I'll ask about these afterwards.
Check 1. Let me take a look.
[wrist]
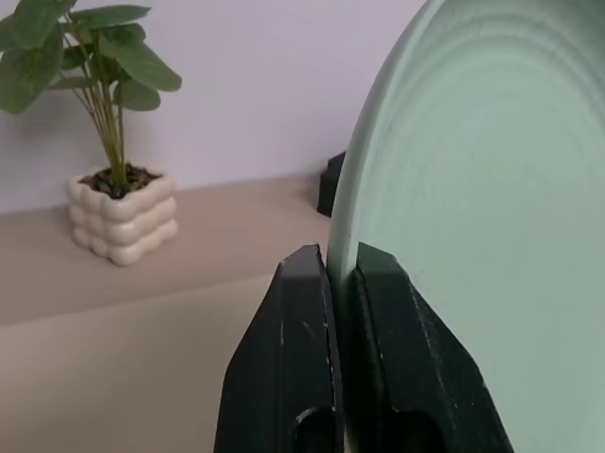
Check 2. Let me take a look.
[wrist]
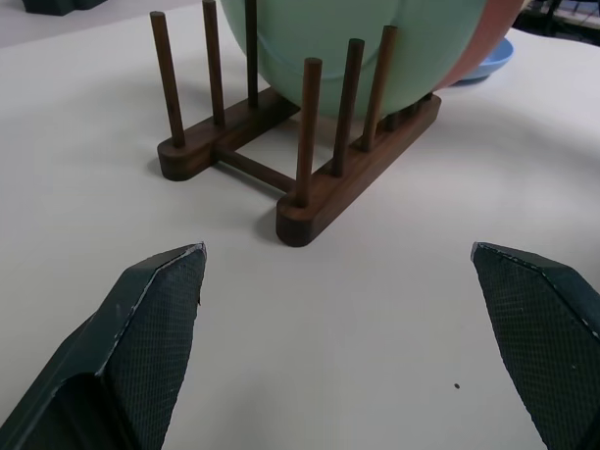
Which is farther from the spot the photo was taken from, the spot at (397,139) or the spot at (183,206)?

Depth comparison of the spot at (397,139) and the spot at (183,206): the farther is the spot at (397,139).

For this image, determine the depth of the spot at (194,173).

By my estimate, the spot at (194,173) is 251 millimetres from the camera.

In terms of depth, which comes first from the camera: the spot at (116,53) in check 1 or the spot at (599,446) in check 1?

Of the spot at (116,53) in check 1 and the spot at (599,446) in check 1, the lower depth value goes to the spot at (599,446) in check 1.

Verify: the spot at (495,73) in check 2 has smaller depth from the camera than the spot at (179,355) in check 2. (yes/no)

no

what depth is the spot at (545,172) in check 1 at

The depth of the spot at (545,172) in check 1 is 155 millimetres.

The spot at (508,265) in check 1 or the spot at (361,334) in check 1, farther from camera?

Of the spot at (508,265) in check 1 and the spot at (361,334) in check 1, the camera is farther from the spot at (508,265) in check 1.

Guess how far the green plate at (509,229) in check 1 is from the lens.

The z-distance from the camera to the green plate at (509,229) in check 1 is 144 millimetres.

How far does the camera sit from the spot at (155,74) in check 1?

The spot at (155,74) in check 1 has a depth from the camera of 439 millimetres.

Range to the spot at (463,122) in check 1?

The z-distance from the camera to the spot at (463,122) in check 1 is 133 millimetres.

